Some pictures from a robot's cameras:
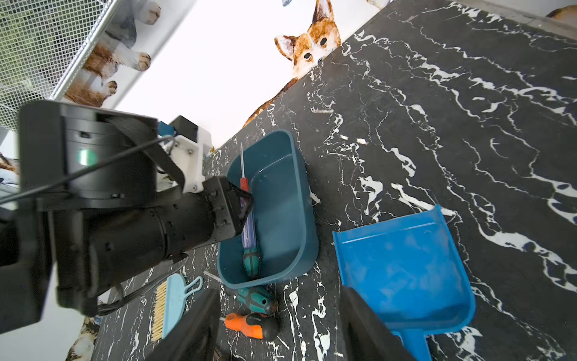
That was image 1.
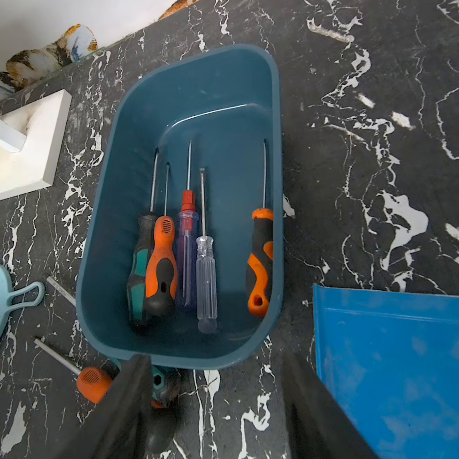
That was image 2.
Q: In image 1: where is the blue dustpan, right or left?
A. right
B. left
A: A.
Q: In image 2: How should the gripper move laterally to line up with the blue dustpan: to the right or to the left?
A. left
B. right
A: B.
